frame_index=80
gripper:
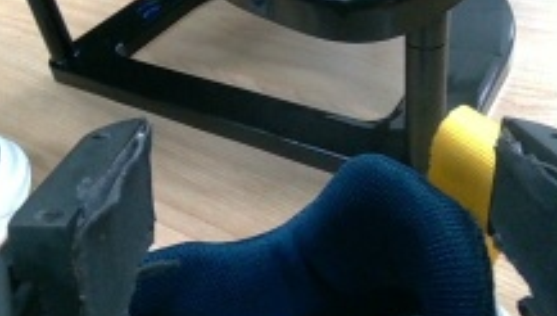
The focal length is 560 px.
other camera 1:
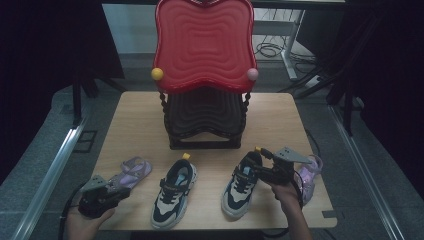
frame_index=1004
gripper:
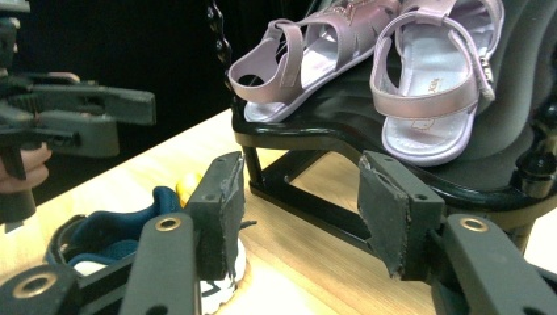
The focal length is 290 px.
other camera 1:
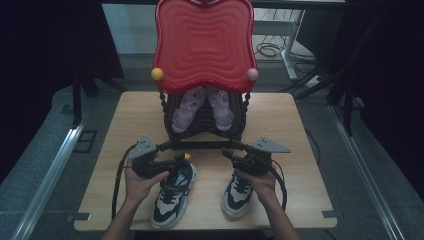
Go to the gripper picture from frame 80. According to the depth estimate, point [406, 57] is 21.2 centimeters from the camera.
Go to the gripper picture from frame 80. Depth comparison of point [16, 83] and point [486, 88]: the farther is point [16, 83].
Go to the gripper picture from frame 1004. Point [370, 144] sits 20.4 centimeters from the camera.
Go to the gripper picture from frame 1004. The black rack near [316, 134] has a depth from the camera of 24.1 centimeters.
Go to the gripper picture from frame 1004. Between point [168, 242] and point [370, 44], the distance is 25.2 centimeters.
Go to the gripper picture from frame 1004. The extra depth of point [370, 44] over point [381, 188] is 17.1 centimeters.
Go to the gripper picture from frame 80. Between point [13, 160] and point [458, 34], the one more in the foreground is point [13, 160].
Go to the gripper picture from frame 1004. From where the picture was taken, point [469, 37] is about 15.8 centimeters away.
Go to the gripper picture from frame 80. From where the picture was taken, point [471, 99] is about 27.7 centimeters away.
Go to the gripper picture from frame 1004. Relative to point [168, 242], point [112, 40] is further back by 92.9 centimeters.
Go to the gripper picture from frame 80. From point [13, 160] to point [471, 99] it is 22.8 centimeters.
